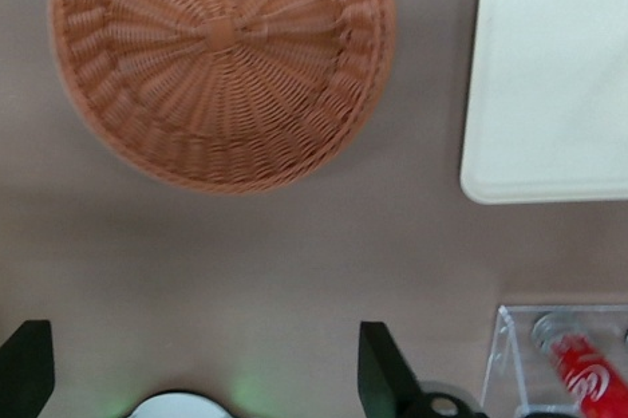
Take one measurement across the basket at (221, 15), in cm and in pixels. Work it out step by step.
True size ≈ 28.9 cm
Edges: (50, 18), (395, 18)
Size in pixels = 395 - 50 = 345 px
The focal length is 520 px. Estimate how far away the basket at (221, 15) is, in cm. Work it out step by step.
Distance = focal length · true size / size in pixels = 520 · 28.9 / 345 = 43.6 cm
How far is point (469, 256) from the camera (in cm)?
57.9
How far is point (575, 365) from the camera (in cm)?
52.8
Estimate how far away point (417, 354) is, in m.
0.64
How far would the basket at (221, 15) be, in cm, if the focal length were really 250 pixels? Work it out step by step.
Distance = focal length · true size / size in pixels = 250 · 28.9 / 345 = 20.9 cm
